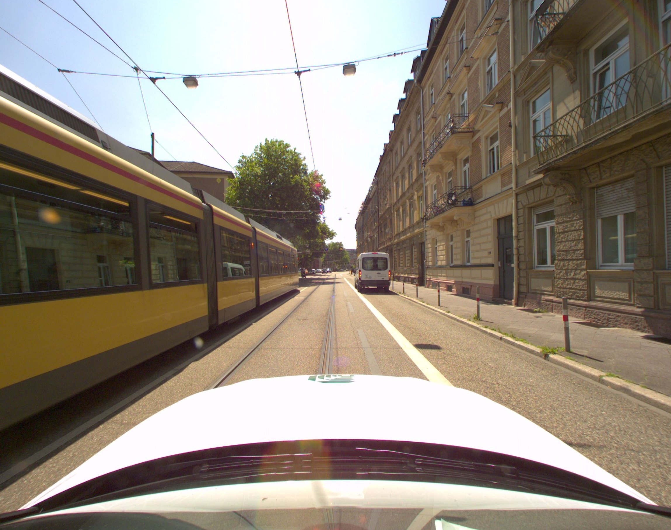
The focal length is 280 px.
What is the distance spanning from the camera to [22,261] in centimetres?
404

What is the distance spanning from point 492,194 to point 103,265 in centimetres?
1317

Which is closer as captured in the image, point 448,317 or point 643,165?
point 643,165

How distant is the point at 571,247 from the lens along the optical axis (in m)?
7.96

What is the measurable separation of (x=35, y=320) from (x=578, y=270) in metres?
10.6

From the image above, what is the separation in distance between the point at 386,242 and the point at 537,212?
2722 centimetres

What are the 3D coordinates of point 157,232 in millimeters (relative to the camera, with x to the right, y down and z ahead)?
(-2716, -490, 4241)

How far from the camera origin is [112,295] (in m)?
3.30

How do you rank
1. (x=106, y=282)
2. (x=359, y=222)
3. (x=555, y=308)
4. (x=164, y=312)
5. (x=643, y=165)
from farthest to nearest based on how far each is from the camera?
(x=359, y=222), (x=555, y=308), (x=643, y=165), (x=164, y=312), (x=106, y=282)

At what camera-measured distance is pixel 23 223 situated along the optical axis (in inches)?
159

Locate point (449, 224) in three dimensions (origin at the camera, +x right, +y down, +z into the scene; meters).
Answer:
(6.03, -2.11, 15.25)

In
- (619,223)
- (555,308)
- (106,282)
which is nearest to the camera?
(106,282)

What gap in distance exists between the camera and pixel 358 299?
1386cm

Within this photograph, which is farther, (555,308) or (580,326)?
(555,308)

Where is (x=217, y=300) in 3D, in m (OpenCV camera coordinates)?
(-2.68, 0.80, 6.33)

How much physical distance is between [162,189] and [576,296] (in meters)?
10.1

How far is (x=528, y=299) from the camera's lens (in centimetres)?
970

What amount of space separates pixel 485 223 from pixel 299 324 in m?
9.26

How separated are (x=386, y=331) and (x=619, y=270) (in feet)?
17.9

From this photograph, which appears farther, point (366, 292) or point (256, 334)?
point (366, 292)

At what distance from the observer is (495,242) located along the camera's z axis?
38.9 ft

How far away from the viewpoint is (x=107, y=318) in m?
3.21

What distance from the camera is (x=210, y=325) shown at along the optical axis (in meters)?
5.84
